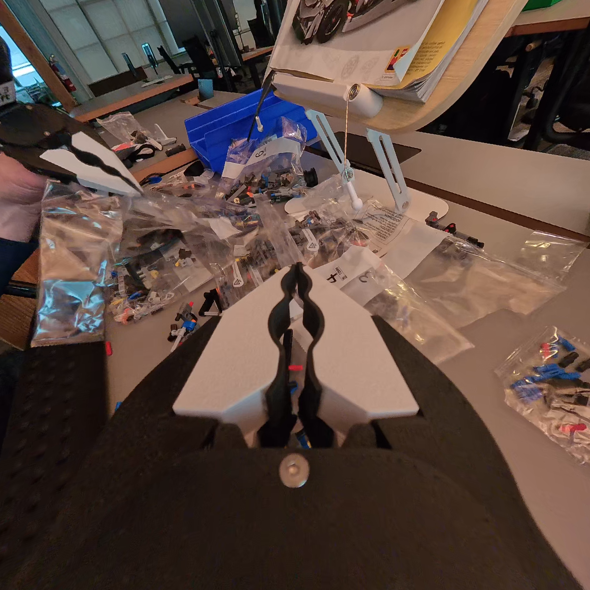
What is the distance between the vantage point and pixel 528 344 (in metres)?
0.221

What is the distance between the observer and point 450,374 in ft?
0.723

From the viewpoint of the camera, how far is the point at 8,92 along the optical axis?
28.2 cm

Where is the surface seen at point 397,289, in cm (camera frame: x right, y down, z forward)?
(11.3, -0.6, 28.5)

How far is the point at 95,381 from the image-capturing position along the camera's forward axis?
290 mm

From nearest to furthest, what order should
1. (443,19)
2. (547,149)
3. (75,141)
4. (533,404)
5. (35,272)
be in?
(443,19), (533,404), (75,141), (35,272), (547,149)

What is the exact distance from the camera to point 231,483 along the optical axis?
0.048 m

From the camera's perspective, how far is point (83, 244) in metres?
0.309

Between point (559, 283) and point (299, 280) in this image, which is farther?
point (559, 283)

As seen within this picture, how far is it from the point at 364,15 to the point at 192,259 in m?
0.346

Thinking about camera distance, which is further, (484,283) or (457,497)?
(484,283)

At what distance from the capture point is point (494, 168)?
39.4 cm

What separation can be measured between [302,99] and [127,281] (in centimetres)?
35.9

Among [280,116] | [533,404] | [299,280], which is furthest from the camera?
[280,116]

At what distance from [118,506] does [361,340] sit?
6.9 cm

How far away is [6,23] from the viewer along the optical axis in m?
2.972

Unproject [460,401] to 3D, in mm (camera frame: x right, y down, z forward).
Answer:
(42, 27, 66)

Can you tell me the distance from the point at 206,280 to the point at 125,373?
14.8 centimetres

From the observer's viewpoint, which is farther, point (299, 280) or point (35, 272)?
point (35, 272)

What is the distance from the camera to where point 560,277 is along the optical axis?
0.828 feet

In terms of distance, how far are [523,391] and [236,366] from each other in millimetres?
235

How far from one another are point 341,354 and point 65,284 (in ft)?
1.158

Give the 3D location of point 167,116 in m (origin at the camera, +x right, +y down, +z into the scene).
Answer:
(-0.598, -0.837, 1.201)
